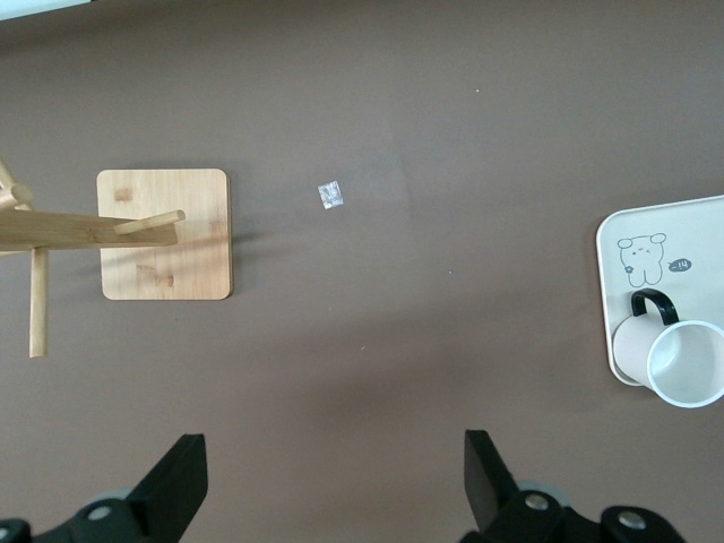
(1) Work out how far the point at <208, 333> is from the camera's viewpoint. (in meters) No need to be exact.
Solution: 0.55
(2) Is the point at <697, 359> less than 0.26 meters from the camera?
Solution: No.
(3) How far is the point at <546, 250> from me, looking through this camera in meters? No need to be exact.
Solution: 0.53
